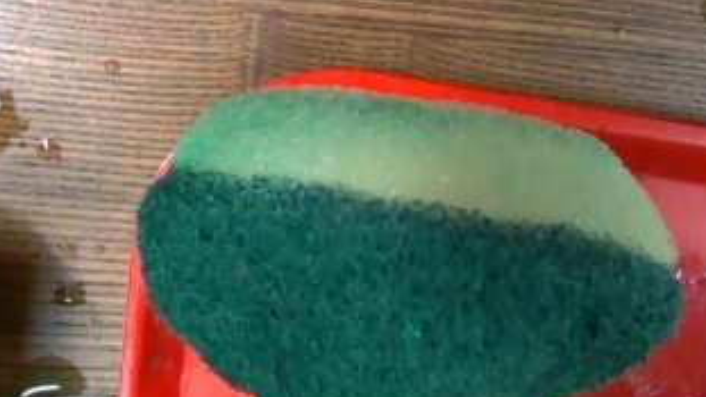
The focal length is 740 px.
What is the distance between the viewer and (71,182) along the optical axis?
180 millimetres

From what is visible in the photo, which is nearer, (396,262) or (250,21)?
(396,262)

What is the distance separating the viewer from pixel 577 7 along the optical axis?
182 mm

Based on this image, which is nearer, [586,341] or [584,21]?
[586,341]

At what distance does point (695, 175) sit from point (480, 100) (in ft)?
0.200

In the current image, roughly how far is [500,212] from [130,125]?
0.419 feet

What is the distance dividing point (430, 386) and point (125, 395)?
4.87 inches

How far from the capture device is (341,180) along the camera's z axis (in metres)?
0.072

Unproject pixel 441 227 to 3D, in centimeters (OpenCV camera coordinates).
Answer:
(0.9, 0.3, 7.0)

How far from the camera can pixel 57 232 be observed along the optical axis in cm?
18.2

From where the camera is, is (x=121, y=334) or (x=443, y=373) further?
(x=121, y=334)

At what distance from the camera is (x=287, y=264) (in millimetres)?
72

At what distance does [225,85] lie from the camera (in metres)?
0.178

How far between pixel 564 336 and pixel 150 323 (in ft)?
0.408

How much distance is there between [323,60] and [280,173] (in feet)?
0.365

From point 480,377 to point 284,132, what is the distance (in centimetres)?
3.2

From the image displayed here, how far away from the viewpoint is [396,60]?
181 millimetres

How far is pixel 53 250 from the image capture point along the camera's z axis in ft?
0.601

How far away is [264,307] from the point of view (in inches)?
2.89

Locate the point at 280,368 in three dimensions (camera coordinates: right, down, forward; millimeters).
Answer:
(-7, 17, 75)

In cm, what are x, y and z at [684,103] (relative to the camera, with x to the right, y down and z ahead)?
(8.7, -2.5, 19.0)
